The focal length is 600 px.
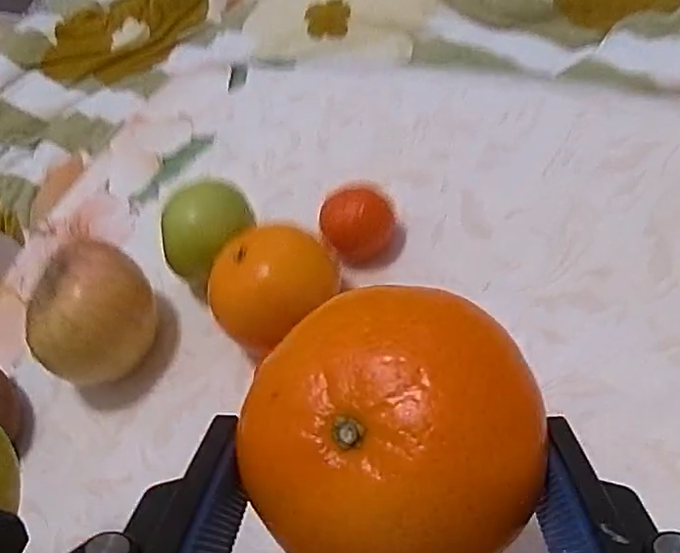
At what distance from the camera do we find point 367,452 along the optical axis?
3.45 inches

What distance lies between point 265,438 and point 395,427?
0.024 m

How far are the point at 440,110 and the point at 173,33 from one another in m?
0.793

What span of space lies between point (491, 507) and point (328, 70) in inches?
14.12

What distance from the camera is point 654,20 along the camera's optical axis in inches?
19.75

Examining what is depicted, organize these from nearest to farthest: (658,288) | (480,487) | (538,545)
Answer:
1. (480,487)
2. (538,545)
3. (658,288)

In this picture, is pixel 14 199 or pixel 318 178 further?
pixel 14 199

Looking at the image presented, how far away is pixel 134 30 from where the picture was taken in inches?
38.13

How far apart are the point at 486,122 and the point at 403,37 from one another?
0.454 metres

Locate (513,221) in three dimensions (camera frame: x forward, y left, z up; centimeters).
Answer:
(27.1, -8.0, 2.6)

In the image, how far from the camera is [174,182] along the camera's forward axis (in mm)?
382

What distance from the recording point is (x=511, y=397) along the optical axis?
0.093m

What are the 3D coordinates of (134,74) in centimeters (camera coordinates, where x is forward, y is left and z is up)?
(93.4, 34.9, 33.8)

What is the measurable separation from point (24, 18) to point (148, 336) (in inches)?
43.97

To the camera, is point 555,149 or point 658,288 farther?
point 555,149

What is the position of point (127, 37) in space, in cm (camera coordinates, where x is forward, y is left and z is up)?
(96.6, 38.2, 42.1)

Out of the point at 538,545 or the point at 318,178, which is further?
the point at 318,178

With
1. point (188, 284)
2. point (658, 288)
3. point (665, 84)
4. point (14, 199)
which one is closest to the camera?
point (658, 288)

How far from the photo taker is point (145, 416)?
28.1cm

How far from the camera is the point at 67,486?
272mm

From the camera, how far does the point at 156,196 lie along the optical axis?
0.380m

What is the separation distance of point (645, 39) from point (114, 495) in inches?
22.49

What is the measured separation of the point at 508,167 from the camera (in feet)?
0.955
